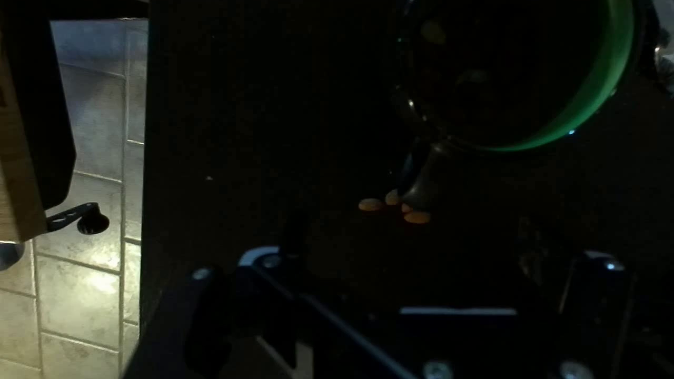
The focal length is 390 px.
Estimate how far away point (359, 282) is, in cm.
30.6
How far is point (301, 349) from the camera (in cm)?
9.8
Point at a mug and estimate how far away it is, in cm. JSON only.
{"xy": [516, 73], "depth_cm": 23.9}
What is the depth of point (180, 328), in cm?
8.9
